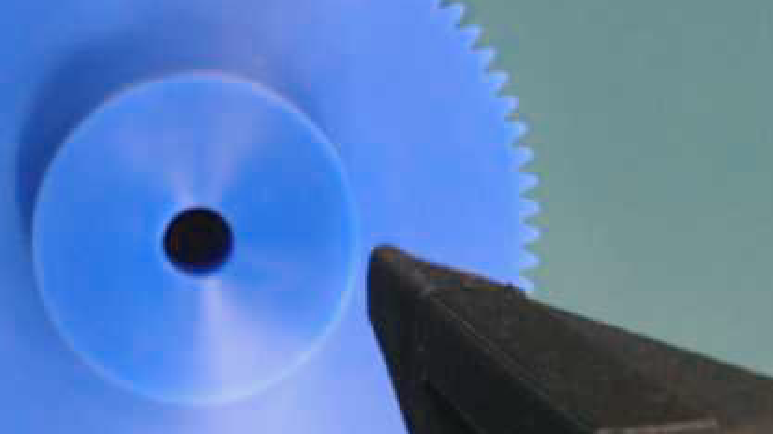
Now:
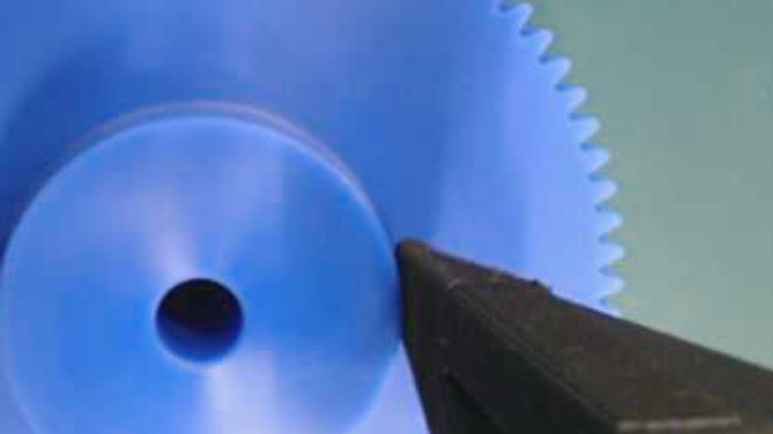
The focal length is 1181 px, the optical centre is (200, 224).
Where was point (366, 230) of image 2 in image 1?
[329, 175]
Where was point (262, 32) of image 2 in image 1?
[236, 29]
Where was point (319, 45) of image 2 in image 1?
[282, 38]
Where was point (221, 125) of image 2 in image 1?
[206, 92]
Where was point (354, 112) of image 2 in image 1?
[315, 90]
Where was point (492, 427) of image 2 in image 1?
on the gripper
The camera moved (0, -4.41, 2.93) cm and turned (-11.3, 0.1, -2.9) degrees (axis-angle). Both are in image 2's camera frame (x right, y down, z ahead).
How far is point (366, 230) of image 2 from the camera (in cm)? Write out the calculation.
Match in image 1: (329, 175)
Lens distortion: small
With the camera's turn undone = (329, 175) rotated by (11.3, -0.1, 2.9) degrees = (339, -56)
Shift in y = -56 - 230 = -286 px
Pixels from centre = -56 - 224 = -280 px
Depth = (focal length * move down - pixels from centre * move ahead) / shift = (1181 * (-4.41) - (-280) * 2.93) / (-286) = (-5208.21 - (-820.4)) / (-286) = -4387.81 / (-286) = 15.3 cm
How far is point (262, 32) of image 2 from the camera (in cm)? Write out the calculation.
Match in image 1: (236, 29)
Lens distortion: small
With the camera's turn undone = (236, 29) rotated by (11.3, -0.1, 2.9) degrees = (252, -219)
Shift in y = -219 - 32 = -251 px
Pixels from centre = -219 - 224 = -443 px
Depth = (focal length * move down - pixels from centre * move ahead) / shift = (1181 * (-4.41) - (-443) * 2.93) / (-251) = (-5208.21 - (-1297.99)) / (-251) = -3910.22 / (-251) = 15.6 cm
